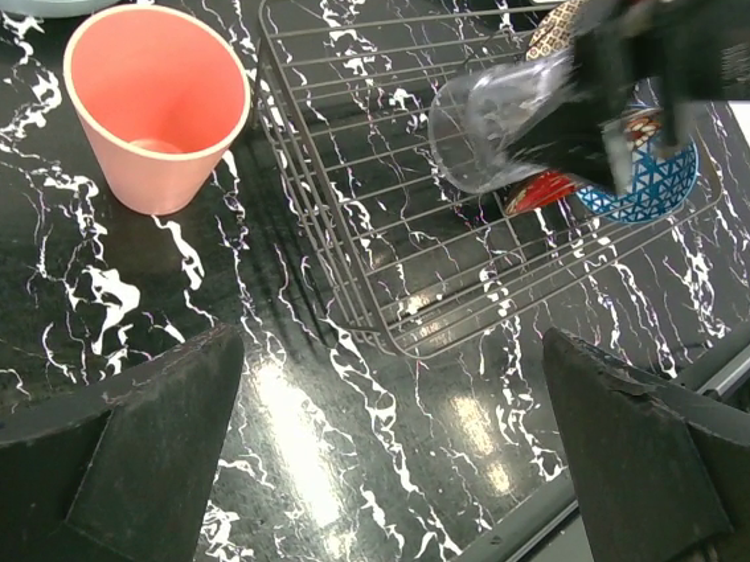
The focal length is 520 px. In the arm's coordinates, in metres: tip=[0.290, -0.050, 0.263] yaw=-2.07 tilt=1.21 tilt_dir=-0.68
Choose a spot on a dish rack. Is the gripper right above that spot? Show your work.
Dish rack: pixel (427, 262)
Spot straight below the gripper: (240, 393)
Error right in the picture ≈ 0.151 m
Error up in the picture ≈ 0.121 m
Picture right, in the arm's axes = (cos(yaw), sin(yaw)) = (cos(-2.07), sin(-2.07)) = (-0.479, -0.878)
Picture up, in the arm's axes = (-sin(yaw), cos(yaw)) = (0.878, -0.479)
Move = error right * picture right + error up * picture up = 0.151 * (-0.479, -0.878) + 0.121 * (0.878, -0.479) = (0.034, -0.191) m
Target = tip + move = (0.290, -0.050) + (0.034, -0.191) = (0.324, -0.241) m
Distance to move = sqrt(0.034^2 + (-0.191)^2) = 0.194 m
Lined up (within 0.02 m)? 0.194 >= 0.02, so no
